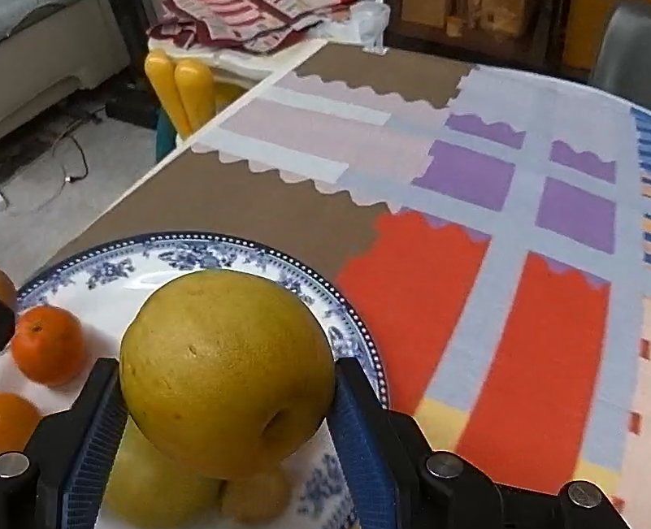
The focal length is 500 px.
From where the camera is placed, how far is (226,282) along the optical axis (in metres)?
0.108

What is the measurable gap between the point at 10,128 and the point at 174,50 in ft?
2.926

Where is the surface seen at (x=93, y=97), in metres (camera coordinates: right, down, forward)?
(-1.006, -0.744, 1.957)

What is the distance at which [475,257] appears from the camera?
298 millimetres

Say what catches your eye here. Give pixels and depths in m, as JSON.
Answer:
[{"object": "green-yellow fruit", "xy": [158, 488], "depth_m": 0.159}, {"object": "large yellow pear", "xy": [227, 380], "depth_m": 0.097}]

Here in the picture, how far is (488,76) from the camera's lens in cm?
47.5

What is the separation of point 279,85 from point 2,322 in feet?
1.266

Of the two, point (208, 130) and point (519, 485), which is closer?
point (519, 485)

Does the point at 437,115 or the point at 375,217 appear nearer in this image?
the point at 375,217

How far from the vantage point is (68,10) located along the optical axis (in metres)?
1.479

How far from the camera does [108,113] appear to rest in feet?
6.047

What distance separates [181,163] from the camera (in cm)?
36.4

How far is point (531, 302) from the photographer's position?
27.3 centimetres

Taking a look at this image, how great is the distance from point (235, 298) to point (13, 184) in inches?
72.30

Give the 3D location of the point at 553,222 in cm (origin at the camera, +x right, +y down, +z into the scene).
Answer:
(15.9, -2.6, 32.1)

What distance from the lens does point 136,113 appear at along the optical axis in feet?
5.814

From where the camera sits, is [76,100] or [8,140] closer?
[8,140]

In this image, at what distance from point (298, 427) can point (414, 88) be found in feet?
1.339
